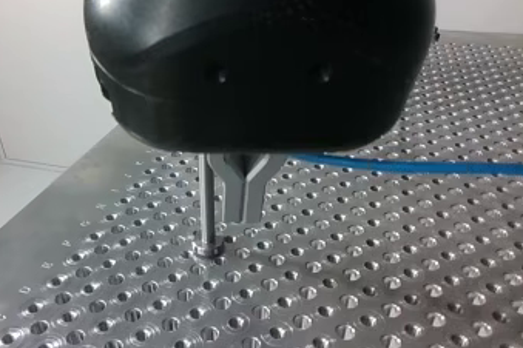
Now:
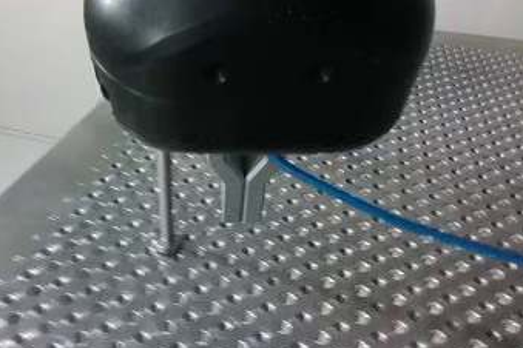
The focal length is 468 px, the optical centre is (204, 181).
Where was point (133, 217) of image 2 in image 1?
[169, 221]
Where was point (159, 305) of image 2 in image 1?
[202, 311]
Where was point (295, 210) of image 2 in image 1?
[347, 208]
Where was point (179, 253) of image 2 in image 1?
[222, 256]
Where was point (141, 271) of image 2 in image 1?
[180, 276]
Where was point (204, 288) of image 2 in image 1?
[251, 292]
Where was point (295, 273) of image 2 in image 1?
[354, 274]
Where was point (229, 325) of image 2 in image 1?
[283, 332]
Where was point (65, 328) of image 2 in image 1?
[97, 338]
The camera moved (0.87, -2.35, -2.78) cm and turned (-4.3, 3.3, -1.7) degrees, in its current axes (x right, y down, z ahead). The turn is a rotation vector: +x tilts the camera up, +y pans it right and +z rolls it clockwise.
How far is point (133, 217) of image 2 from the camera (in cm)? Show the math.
Match in image 1: (169, 221)
Lens distortion: small
With the camera's turn undone = (169, 221) rotated by (4.3, -3.3, 1.7) degrees = (141, 184)
Parallax in y = 184 - 217 = -33 px
Pixels from centre = 184 - 181 = 3 px
Depth = (focal length × move down - pixels from centre × move ahead) / parallax = (468 × (-2.35) - 3 × (-2.78)) / (-33) = (-1099.8 - (-8.34)) / (-33) = -1091.46 / (-33) = 33.1 cm
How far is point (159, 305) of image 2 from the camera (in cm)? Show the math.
Match in image 1: (202, 311)
Lens distortion: small
With the camera's turn undone = (202, 311) rotated by (4.3, -3.3, 1.7) degrees = (172, 274)
Parallax in y = 274 - 305 = -31 px
Pixels from centre = 274 - 181 = 93 px
Depth = (focal length × move down - pixels from centre × move ahead) / parallax = (468 × (-2.35) - 93 × (-2.78)) / (-31) = (-1099.8 - (-258.54)) / (-31) = -841.26 / (-31) = 27.1 cm
